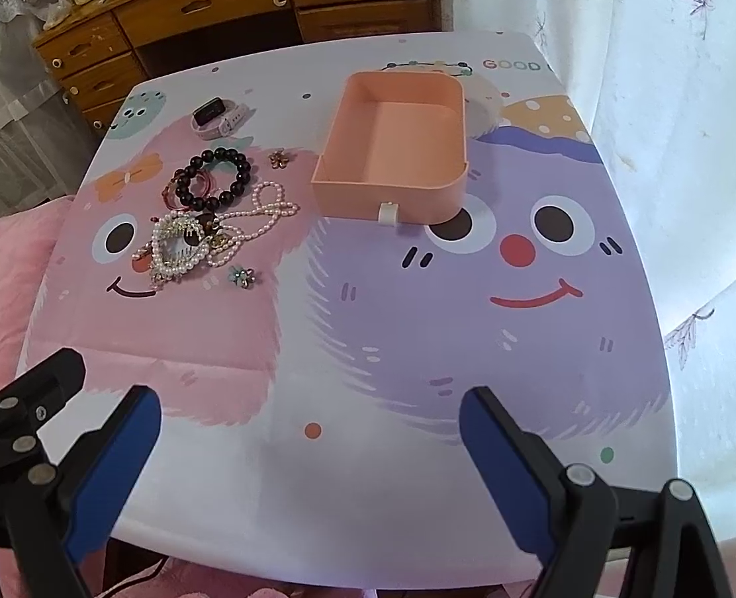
nearest to cam (point 40,389|point 42,294)	point 40,389
depth of point 457,372 (centimetres)	30.1
range to point 302,154 (centimetres)	41.6
nearest to cam (point 375,577|point 56,281)	point 375,577
depth reading for point 134,64 (centimetres)	89.9
